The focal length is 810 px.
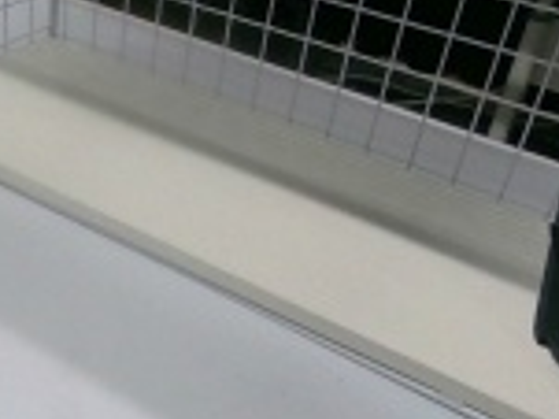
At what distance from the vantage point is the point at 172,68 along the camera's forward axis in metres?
0.564

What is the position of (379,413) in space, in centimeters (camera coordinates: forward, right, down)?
(32.6, 3.7, 7.9)

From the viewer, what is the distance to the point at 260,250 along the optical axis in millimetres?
381

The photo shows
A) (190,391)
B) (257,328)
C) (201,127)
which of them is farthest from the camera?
(201,127)

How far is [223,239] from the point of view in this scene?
0.383 m

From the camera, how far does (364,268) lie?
15.17 inches

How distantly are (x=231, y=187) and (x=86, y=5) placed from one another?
0.307 meters

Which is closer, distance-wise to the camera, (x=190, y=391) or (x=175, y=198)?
(x=190, y=391)

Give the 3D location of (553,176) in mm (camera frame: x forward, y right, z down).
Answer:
(513, 160, -21)

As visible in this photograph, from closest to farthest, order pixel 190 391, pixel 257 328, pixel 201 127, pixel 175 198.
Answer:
pixel 190 391 → pixel 257 328 → pixel 175 198 → pixel 201 127

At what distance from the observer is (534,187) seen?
0.495 metres

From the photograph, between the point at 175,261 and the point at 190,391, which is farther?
the point at 175,261

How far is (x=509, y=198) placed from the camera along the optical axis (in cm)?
47.4

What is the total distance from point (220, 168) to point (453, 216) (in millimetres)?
124

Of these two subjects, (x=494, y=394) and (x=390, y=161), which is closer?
(x=494, y=394)

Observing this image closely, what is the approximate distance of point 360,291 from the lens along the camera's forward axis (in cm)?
37.0

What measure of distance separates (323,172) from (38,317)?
18.7cm

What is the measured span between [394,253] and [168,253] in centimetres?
10.8

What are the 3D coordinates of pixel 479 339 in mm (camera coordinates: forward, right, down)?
(357, 81, 54)

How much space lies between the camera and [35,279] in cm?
35.0

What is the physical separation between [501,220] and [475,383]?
0.133 metres

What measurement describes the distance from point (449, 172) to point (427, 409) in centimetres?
18.7

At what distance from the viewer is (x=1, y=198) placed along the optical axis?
0.397 metres
